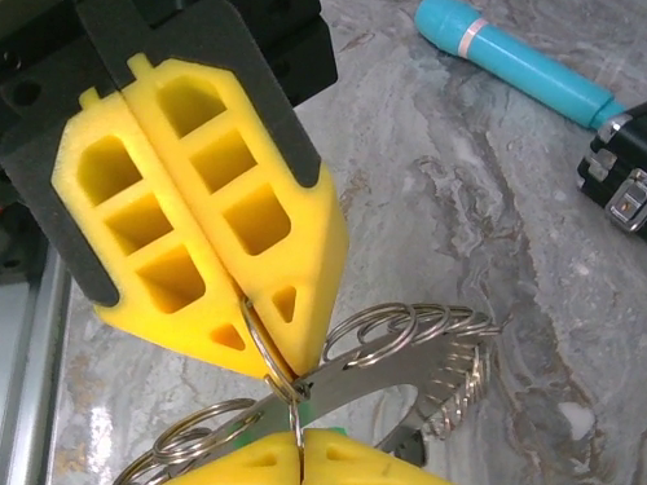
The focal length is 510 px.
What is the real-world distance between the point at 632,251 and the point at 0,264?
0.439 metres

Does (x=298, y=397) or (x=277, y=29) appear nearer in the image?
(x=298, y=397)

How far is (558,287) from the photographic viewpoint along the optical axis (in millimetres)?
343

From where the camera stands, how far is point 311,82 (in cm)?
15.1

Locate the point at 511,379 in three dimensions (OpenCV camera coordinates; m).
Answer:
(0.111, 0.081, 0.300)

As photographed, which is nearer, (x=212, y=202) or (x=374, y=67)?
(x=212, y=202)

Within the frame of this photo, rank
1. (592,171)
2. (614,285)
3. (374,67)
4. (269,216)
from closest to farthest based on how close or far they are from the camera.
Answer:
(269,216), (614,285), (592,171), (374,67)

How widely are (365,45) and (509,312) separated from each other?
0.327 meters

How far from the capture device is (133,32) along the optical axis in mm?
92

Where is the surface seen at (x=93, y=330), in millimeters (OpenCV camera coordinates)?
(-146, 56, 311)

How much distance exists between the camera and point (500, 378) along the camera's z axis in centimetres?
30.0

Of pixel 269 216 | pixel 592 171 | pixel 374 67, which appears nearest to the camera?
pixel 269 216

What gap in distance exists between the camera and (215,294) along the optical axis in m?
0.090

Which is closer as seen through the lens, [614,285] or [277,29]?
[277,29]

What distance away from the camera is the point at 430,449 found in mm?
272

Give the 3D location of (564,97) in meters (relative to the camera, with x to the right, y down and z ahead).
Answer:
(0.204, -0.122, 0.442)

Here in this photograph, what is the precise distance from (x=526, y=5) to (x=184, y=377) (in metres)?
0.551

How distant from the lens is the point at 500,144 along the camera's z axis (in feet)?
1.428

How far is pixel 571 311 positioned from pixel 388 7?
0.406m

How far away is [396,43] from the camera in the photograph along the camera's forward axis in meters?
0.534

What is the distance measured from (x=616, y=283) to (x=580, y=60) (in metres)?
0.277

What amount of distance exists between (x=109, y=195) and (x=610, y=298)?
13.28 inches

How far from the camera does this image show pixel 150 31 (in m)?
0.092
